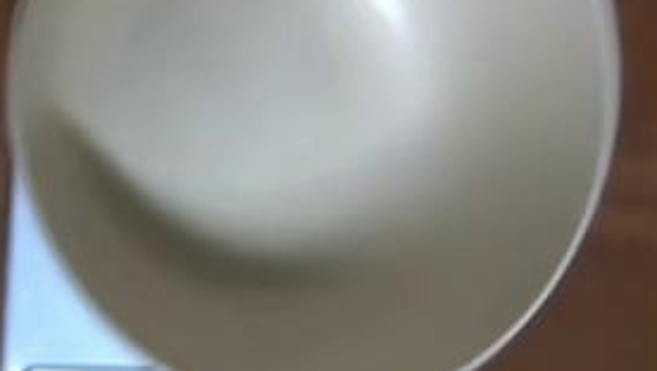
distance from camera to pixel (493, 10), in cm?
roughly 25 cm
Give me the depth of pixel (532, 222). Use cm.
roughly 24 cm
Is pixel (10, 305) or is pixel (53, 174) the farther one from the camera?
pixel (10, 305)
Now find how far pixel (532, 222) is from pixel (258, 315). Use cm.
roughly 9 cm
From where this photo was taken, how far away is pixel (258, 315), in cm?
roughly 24 cm
